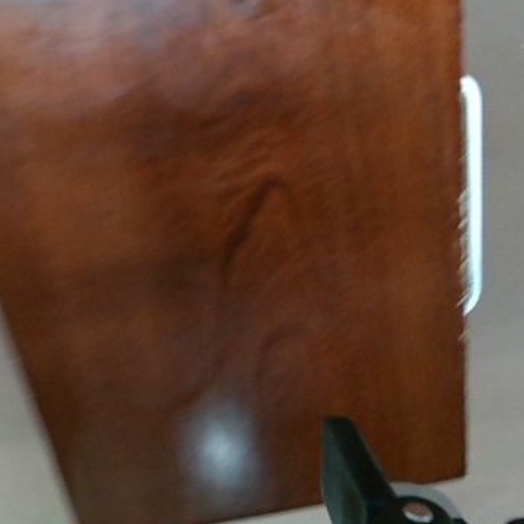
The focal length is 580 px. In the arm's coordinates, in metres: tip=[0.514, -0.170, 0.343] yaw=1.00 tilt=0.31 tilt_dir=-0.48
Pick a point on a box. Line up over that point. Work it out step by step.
Box: at (215, 225)
Going straight down, the gripper lands at: (160, 230)
Gap right in the picture: about 0.029 m
Gap up in the picture: about 0.002 m
Picture right, in the arm's axes = (cos(yaw), sin(yaw)) = (cos(1.00), sin(1.00)) = (0.540, 0.841)
Picture up, in the arm's axes = (-sin(yaw), cos(yaw)) = (-0.841, 0.540)
Move = gap right * picture right + gap up * picture up = 0.029 * (0.540, 0.841) + 0.002 * (-0.841, 0.540) = (0.014, 0.025) m
New position = tip + move = (0.514, -0.170) + (0.014, 0.025) = (0.528, -0.145) m
Distance to move = sqrt(0.014^2 + 0.025^2) = 0.029 m
Lined up already (within 0.02 m)? 0.029 >= 0.02, so no
